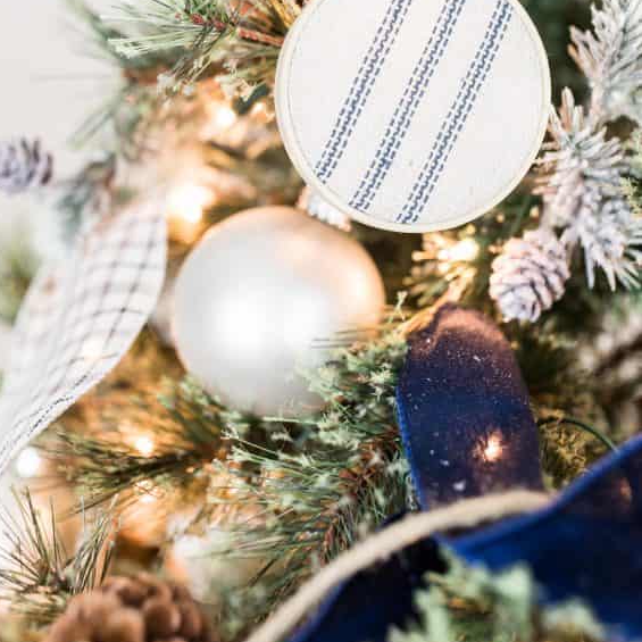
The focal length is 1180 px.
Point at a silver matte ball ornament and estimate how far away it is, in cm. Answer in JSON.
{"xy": [268, 307], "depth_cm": 48.1}
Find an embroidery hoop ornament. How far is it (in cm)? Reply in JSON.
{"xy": [413, 88], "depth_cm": 44.7}
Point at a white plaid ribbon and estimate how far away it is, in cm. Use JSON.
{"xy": [30, 402], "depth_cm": 50.8}
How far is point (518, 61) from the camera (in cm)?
44.6
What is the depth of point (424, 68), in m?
0.446
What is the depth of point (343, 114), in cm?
44.8
